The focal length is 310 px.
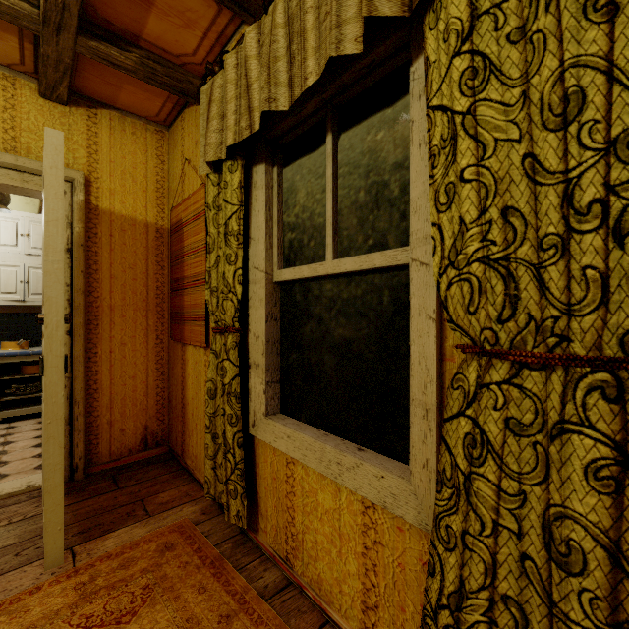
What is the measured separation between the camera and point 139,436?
2.68m

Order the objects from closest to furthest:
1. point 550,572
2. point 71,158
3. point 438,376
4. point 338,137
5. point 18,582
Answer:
point 550,572 → point 438,376 → point 338,137 → point 18,582 → point 71,158

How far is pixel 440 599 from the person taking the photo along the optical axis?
0.81 metres

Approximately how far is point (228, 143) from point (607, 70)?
140 cm

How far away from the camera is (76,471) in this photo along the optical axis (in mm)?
2336

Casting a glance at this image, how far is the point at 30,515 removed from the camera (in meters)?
1.94

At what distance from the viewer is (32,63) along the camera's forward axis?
211 cm

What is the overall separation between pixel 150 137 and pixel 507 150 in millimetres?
3001

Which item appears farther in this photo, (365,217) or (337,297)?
(337,297)

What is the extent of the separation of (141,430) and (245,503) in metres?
1.56

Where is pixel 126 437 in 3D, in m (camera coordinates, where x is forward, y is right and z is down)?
(2.62, -1.57, 1.03)

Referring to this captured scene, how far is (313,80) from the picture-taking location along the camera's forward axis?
3.62 ft

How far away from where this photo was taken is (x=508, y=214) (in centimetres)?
69

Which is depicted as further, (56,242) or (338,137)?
(56,242)

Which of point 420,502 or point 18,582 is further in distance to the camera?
point 18,582

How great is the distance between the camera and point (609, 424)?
582mm

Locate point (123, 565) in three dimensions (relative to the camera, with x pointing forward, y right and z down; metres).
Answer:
(1.53, -0.93, 1.22)

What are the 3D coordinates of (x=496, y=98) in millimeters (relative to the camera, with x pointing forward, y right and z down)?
(710, 412, -487)

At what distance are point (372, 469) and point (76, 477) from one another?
7.94 feet

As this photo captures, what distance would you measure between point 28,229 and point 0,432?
2325 millimetres

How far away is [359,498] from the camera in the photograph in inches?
45.5

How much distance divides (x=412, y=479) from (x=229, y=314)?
1168 millimetres

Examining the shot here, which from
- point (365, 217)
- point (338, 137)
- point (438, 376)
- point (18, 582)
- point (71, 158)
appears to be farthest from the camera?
point (71, 158)
